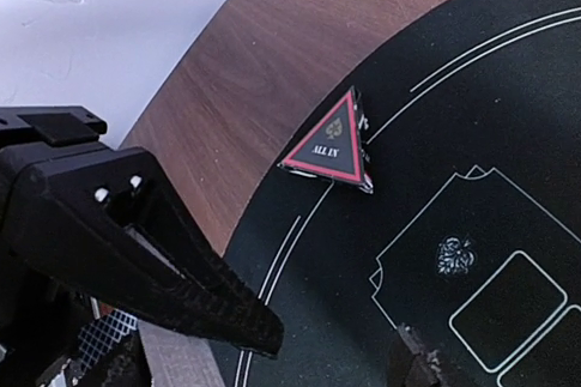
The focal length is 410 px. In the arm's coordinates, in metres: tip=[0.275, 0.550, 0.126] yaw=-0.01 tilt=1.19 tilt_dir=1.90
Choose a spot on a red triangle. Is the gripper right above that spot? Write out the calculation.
Red triangle: at (290, 161)
Going straight down, the gripper lands at: (421, 363)
Gap right in the image ≈ -0.056 m
Gap up in the image ≈ 0.129 m
Image right, in the arm's axes = (cos(yaw), sin(yaw)) = (cos(-0.01), sin(-0.01)) = (1.000, -0.010)
Image up, in the arm's axes = (-sin(yaw), cos(yaw)) = (0.010, 1.000)
Move = gap right · image right + gap up · image up = -0.056 · (1.000, -0.010) + 0.129 · (0.010, 1.000) = (-0.055, 0.130) m
Goal = tip + move = (0.275, 0.550) + (-0.055, 0.130) = (0.220, 0.680) m
Length of the move = √((-0.055)² + 0.130²) = 0.141 m
Lined up (within 0.02 m)? 0.141 ≥ 0.02, so no
